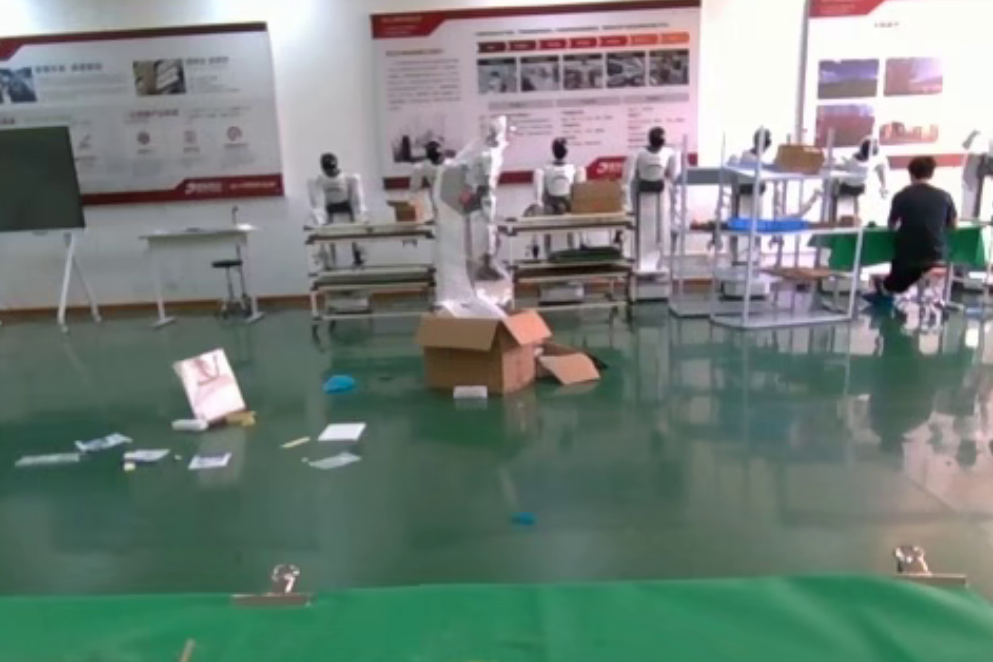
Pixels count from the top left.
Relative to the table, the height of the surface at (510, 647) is 0.0 cm.
